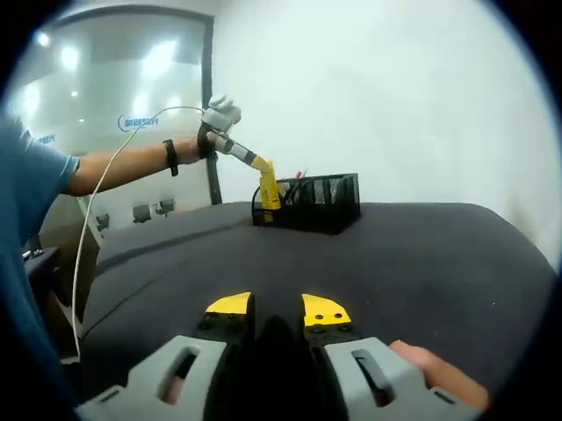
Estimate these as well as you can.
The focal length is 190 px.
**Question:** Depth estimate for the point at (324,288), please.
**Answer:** Close to 16.5 centimeters.

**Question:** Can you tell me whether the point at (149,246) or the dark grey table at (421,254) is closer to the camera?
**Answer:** The dark grey table at (421,254) is closer.

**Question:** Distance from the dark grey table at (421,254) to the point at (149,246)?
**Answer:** roughly 51.1 centimeters

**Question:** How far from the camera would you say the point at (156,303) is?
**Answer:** Somewhere near 14.8 centimeters.

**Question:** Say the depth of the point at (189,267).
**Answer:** It's about 23.7 centimeters away.

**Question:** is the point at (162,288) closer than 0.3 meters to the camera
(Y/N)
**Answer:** Y

